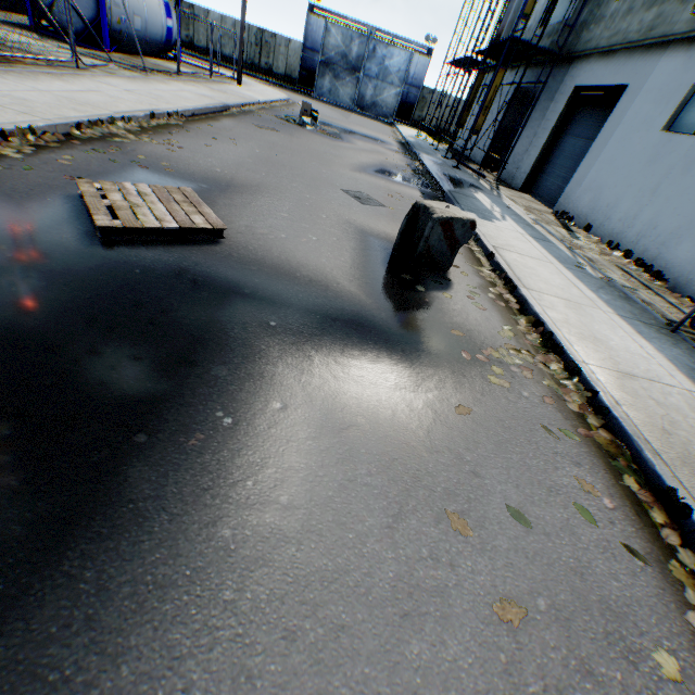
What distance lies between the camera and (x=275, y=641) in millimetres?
1477

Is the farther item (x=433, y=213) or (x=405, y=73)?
(x=405, y=73)

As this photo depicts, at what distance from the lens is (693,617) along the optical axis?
80.9 inches

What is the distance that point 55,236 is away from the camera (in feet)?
11.1

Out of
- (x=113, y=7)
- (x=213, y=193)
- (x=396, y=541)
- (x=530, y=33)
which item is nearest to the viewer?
(x=396, y=541)

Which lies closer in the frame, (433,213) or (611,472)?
(611,472)

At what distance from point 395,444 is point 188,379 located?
1.54 m

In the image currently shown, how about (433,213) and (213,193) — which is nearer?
(433,213)

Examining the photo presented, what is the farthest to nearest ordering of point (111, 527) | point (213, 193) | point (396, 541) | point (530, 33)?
1. point (530, 33)
2. point (213, 193)
3. point (396, 541)
4. point (111, 527)

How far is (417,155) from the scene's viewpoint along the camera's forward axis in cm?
1630

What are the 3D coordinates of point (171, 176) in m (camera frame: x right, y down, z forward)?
(-2.83, -2.74, 5.57)

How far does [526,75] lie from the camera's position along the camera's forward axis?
18125mm

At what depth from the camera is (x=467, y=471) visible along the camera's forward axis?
248 centimetres

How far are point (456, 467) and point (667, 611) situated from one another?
4.55ft

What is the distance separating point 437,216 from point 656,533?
4028 millimetres

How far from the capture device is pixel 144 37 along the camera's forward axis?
16.4 meters

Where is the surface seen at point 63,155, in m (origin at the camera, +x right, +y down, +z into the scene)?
(-4.07, -2.75, 4.98)

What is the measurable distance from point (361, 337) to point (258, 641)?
2.45 meters

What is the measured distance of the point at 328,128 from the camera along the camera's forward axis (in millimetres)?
16500

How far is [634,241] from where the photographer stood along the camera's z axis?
913 centimetres

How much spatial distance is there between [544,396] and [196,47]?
43294 mm

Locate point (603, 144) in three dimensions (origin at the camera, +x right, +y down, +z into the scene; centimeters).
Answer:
(824, -652, 1120)

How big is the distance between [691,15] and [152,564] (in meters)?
15.5
